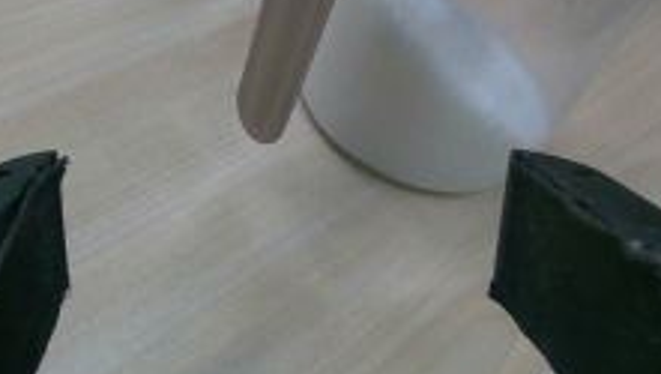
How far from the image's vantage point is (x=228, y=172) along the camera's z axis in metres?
0.183

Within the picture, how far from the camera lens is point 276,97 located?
0.152m

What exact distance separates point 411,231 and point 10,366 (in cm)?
13.0

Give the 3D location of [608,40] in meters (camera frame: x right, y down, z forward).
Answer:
(0.066, -0.036, 0.166)

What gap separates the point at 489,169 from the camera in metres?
0.194

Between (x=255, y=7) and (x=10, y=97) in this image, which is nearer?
(x=10, y=97)

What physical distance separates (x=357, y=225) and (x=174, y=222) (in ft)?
0.166

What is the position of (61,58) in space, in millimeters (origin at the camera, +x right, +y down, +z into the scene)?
(-85, -40, 192)

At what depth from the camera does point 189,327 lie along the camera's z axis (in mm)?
152

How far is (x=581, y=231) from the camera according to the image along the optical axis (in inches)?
3.37

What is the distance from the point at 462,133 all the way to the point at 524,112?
0.017m

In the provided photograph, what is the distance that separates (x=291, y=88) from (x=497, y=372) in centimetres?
8.5

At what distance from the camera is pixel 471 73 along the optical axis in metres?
0.165

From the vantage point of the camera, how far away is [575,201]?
8.8 centimetres

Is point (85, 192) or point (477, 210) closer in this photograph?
point (85, 192)

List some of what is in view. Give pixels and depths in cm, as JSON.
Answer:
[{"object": "jar", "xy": [477, 10], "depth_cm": 15.0}]

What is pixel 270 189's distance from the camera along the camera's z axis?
183 mm

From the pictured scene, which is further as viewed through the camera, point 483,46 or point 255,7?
point 255,7
